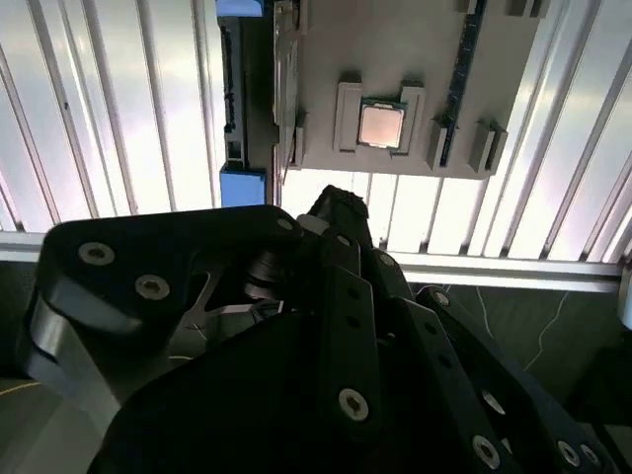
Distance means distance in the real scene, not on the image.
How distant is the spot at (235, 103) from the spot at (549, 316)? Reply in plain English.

The spot at (235, 103) lies at a distance from the spot at (549, 316) of about 1.724 m.

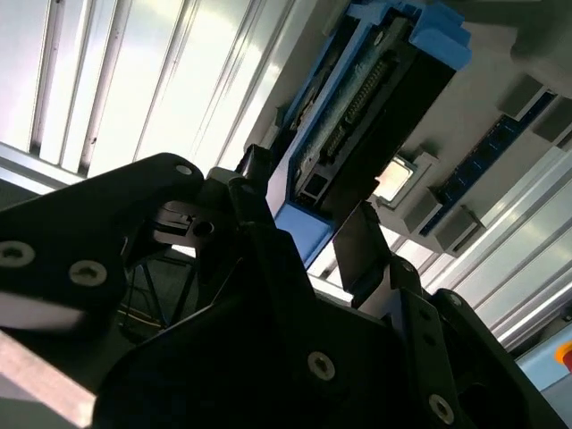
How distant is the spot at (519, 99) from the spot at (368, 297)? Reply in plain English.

The spot at (519, 99) lies at a distance from the spot at (368, 297) of about 0.209 m.

